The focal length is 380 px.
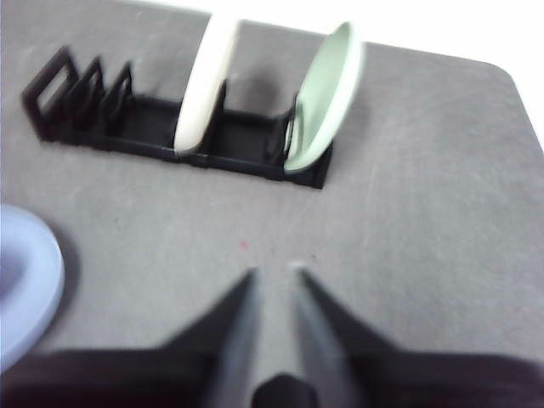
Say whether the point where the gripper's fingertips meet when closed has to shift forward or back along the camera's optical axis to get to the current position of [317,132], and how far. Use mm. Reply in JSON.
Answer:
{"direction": "forward", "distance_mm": 309}

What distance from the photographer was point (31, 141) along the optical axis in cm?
53.2

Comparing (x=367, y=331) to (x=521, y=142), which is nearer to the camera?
(x=367, y=331)

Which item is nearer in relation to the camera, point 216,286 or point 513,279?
point 216,286

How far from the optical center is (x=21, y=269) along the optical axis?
16.74 inches

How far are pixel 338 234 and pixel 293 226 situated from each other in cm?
6.1

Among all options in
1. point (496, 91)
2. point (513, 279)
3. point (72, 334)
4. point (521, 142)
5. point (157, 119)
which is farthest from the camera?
point (496, 91)

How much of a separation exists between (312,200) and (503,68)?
57.6 cm

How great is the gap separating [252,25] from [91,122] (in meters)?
0.408

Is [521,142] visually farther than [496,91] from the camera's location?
No

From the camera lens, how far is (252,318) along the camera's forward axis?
0.105 metres

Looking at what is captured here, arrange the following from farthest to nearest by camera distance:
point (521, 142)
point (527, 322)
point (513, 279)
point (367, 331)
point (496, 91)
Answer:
1. point (496, 91)
2. point (521, 142)
3. point (513, 279)
4. point (527, 322)
5. point (367, 331)

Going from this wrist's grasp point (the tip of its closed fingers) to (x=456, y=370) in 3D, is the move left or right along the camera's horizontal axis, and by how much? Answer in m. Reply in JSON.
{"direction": "right", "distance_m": 0.026}

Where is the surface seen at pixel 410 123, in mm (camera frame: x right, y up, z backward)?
(228, 137, -663)

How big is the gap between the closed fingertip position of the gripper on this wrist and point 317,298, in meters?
0.030

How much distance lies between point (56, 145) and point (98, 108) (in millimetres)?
77

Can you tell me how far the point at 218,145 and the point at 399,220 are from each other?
0.282m

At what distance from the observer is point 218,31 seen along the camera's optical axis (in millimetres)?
399

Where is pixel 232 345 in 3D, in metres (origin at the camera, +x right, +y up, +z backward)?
(-0.010, -0.030, -0.081)

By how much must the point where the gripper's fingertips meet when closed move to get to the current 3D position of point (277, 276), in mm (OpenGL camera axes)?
(-1, -63, -326)

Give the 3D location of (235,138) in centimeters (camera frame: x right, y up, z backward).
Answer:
(-6.6, 9.9, -58.5)

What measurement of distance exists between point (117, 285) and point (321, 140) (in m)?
0.285

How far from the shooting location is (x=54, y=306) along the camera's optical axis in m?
0.404

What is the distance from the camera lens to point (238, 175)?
0.547m

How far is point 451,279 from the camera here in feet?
1.588

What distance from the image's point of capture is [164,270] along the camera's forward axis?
1.463ft

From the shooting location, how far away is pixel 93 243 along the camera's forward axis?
0.456m
